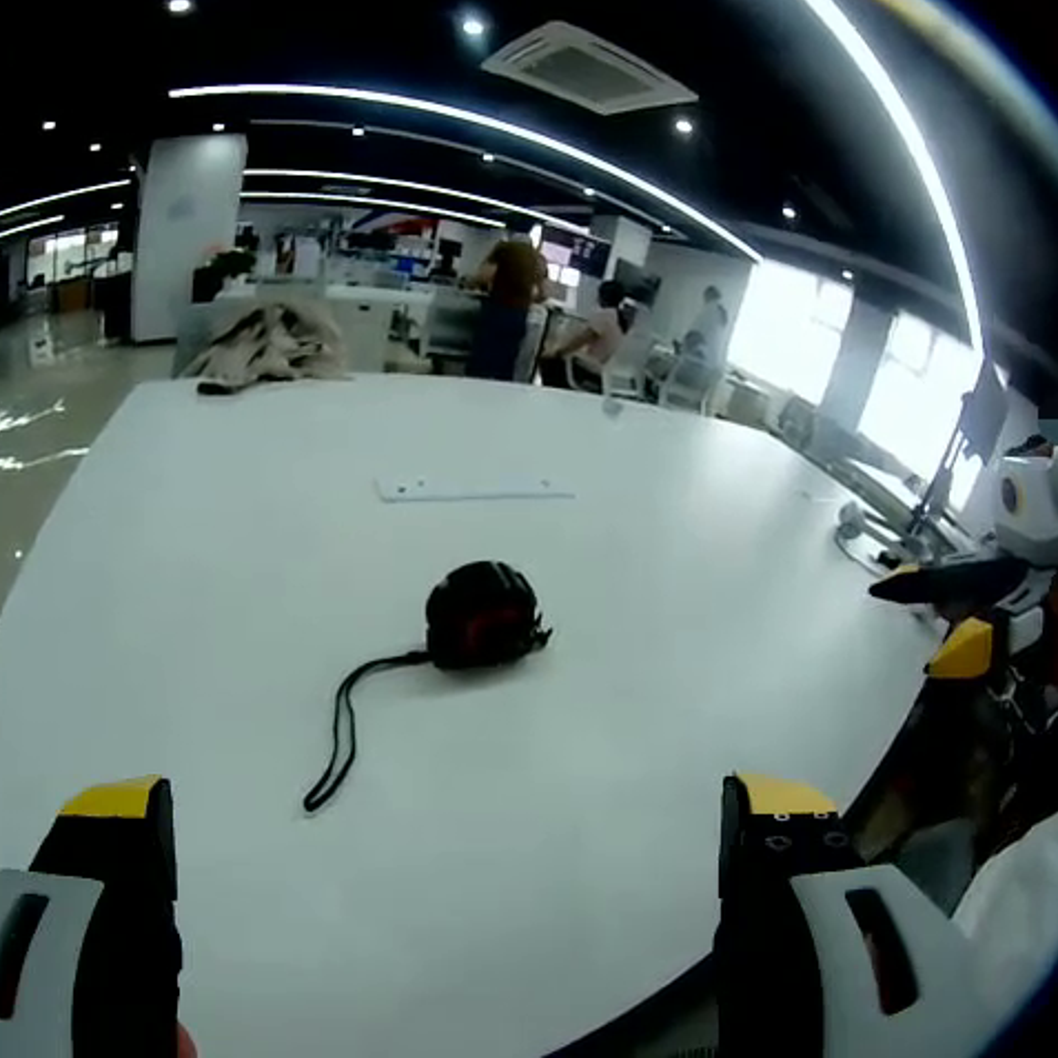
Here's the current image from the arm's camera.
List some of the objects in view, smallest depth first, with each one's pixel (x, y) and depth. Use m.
black tape measure: [486, 613]; 0.349 m
white ruler: [411, 489]; 0.616 m
beige jacket: [278, 340]; 0.954 m

